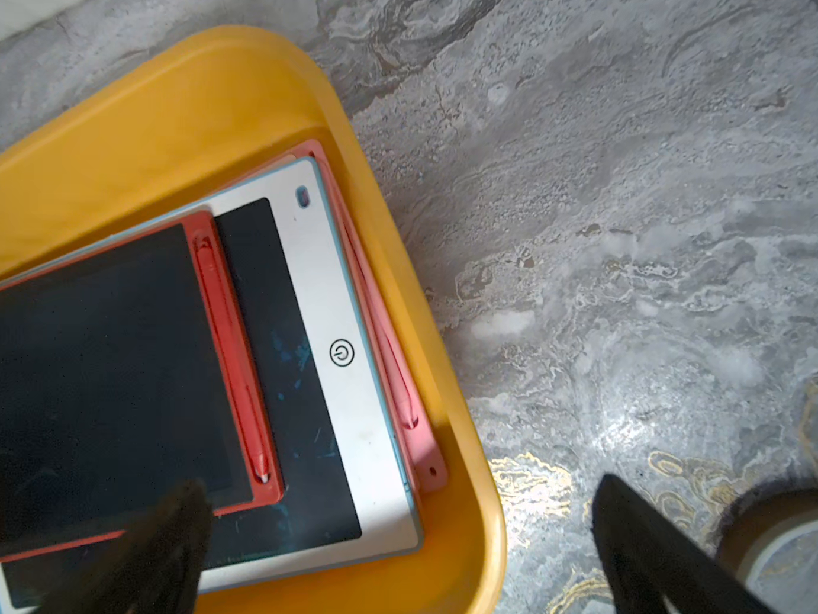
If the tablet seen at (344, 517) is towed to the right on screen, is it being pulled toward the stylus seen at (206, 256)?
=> No
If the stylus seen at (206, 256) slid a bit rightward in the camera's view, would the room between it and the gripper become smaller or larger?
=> Smaller
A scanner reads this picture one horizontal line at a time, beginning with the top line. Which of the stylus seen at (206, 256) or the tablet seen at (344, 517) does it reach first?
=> The stylus
